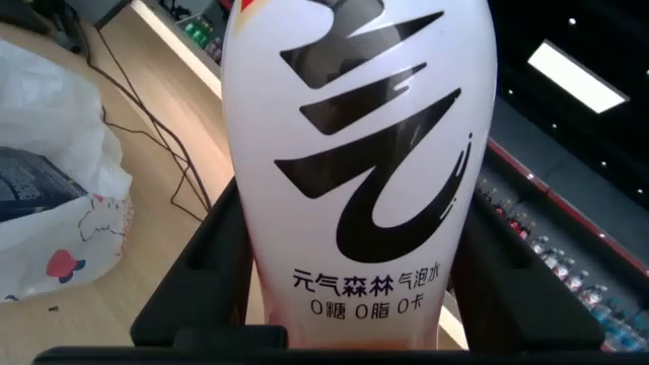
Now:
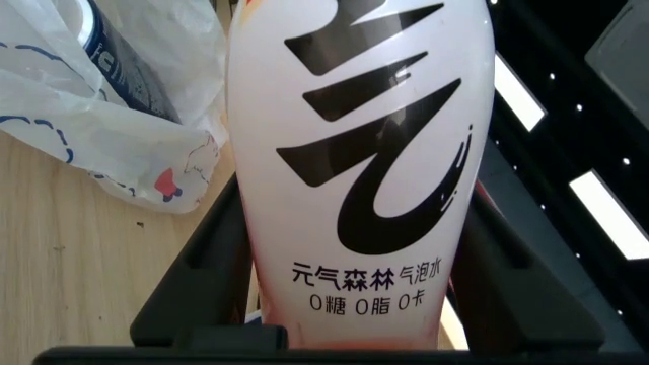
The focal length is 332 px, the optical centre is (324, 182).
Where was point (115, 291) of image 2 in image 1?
out of view
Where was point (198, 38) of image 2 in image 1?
[53, 98]
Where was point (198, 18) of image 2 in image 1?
[44, 79]
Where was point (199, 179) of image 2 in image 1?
[109, 236]
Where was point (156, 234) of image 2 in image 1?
[77, 308]
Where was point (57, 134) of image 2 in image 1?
out of view
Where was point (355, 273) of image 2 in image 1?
moved
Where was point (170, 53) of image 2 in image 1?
[29, 126]
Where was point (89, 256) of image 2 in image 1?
out of view
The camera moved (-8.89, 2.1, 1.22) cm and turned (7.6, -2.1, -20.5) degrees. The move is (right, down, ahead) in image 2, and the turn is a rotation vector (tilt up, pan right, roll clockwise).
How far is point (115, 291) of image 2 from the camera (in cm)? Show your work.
Match in image 1: out of view, so can't triangulate
Depth: about 17.8 cm
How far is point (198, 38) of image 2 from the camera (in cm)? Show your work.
Match in image 1: (53, 98)
Lens distortion: small
Corrected for the turn = (53, 98) rotated by (-7.6, 2.1, 20.5) degrees = (118, 64)
Shift in x = 118 - 198 = -80 px
Pixels from centre = 118 - 324 = -206 px
Depth = (focal length * move right - pixels from centre * move ahead) / shift = (332 * (-8.89) - (-206) * 1.22) / (-80) = (-2951.48 - (-251.32)) / (-80) = -2700.16 / (-80) = 33.8 cm
